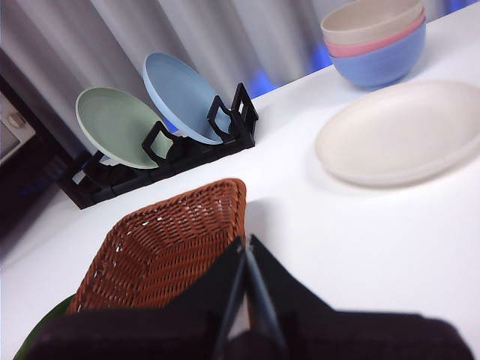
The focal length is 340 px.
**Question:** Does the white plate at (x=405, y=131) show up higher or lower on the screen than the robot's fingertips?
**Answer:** The white plate at (x=405, y=131) is higher in the 2D image.

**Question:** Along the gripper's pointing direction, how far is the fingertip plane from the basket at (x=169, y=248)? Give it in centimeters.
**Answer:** Looks like 26.8 centimeters.

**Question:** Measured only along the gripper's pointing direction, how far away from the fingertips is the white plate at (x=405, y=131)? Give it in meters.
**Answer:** The white plate at (x=405, y=131) is 0.310 meters ahead.

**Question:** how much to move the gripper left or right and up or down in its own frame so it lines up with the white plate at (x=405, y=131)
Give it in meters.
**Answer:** It's 0.204 meters to the right and 0.028 meters down.

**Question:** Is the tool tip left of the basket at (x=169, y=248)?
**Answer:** No.

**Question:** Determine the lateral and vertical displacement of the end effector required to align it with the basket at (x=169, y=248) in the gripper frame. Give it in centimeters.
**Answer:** Aligning the claw with the basket at (x=169, y=248) in the end effector's frame takes 10.1 centimeters to the left and 17.5 centimeters down.

